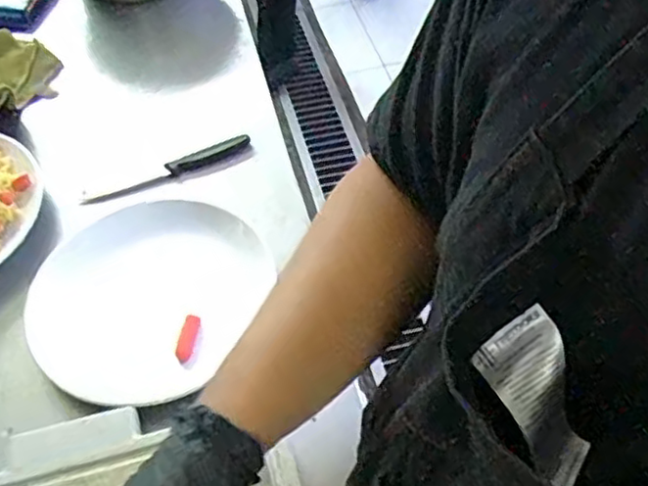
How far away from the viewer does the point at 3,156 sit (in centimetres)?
76.4

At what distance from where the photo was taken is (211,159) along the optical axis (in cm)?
78.0

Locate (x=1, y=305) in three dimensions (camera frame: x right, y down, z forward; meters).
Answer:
(-0.318, 0.061, 0.662)

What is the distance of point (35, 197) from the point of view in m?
0.735

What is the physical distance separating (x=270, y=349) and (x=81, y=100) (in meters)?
0.649

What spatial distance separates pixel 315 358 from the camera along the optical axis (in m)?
0.369

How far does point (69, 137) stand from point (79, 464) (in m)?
0.468

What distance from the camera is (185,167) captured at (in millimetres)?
770

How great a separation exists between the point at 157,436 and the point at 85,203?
0.312m

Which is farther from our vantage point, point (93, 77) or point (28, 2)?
point (28, 2)

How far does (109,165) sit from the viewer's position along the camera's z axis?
2.823 ft

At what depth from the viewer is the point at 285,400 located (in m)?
0.361

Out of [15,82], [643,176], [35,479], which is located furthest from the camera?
[15,82]

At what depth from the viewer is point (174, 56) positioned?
38.80 inches

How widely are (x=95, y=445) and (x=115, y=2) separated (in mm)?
693

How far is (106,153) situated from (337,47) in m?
1.652

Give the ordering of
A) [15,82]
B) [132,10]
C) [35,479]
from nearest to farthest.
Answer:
1. [35,479]
2. [15,82]
3. [132,10]

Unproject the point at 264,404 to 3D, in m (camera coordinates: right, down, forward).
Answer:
(-0.031, 0.085, 0.355)

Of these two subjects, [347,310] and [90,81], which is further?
[90,81]

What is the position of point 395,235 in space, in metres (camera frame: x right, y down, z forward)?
(0.042, -0.004, 0.388)

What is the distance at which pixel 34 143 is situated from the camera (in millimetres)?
827

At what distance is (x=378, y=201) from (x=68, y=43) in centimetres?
82.7

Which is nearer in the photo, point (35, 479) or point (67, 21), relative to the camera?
point (35, 479)
